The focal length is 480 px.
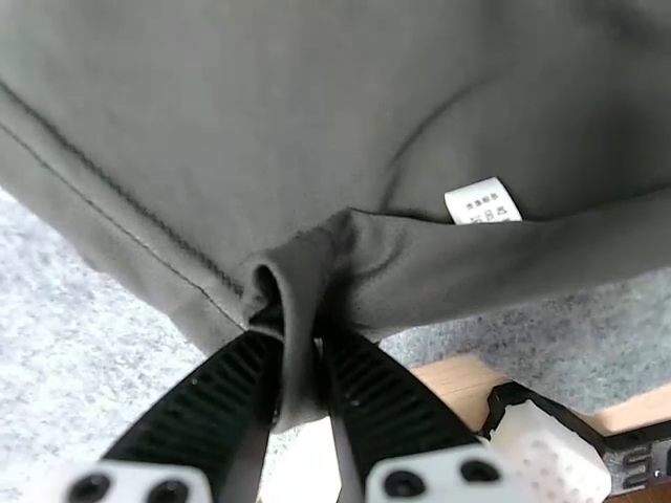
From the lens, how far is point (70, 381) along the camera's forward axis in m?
0.177

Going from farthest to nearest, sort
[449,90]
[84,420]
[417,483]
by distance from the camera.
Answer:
[84,420], [449,90], [417,483]

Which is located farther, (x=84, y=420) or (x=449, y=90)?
(x=84, y=420)

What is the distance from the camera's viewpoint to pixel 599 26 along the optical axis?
0.124 m

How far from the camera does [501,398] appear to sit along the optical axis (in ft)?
0.575

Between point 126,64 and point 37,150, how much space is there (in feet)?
0.125

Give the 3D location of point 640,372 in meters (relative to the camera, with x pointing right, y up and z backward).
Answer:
(0.116, -0.046, -0.174)

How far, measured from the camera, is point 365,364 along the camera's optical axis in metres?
0.107

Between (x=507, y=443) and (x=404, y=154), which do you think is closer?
(x=404, y=154)

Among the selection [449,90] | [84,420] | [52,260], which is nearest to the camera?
[449,90]

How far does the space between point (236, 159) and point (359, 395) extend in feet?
0.248

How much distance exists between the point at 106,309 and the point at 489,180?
130mm

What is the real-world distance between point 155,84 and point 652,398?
21.2 centimetres

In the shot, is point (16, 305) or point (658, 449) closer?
point (16, 305)

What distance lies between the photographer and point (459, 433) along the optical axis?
8.6 cm

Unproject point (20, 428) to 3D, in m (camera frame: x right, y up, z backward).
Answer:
(-0.118, -0.071, -0.187)

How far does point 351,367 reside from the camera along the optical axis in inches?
4.17

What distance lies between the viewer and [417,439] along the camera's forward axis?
8.5cm

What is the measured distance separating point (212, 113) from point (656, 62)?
119mm

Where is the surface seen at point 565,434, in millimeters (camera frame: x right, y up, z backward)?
(87, -67, -171)

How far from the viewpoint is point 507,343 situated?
170 mm

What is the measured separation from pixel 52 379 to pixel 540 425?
176mm

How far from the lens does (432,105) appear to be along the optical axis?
0.416 ft
